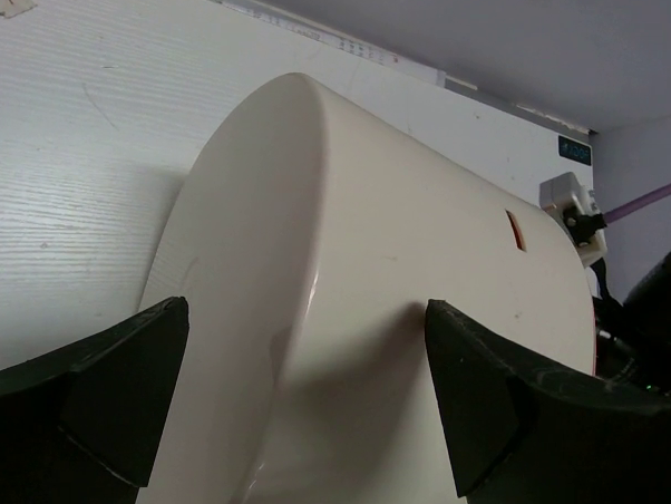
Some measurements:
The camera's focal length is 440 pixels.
Question: Does pixel (115, 189) or pixel (388, 59) sit farther from the camera?
Answer: Pixel (388, 59)

Question: What is the true 3D distance from pixel (388, 59) to pixel (412, 216)? Say it as you would aloud.
Answer: Forty-one centimetres

Question: Work out which of pixel (485, 385) and pixel (65, 321) is closer to the camera.
Answer: Pixel (485, 385)

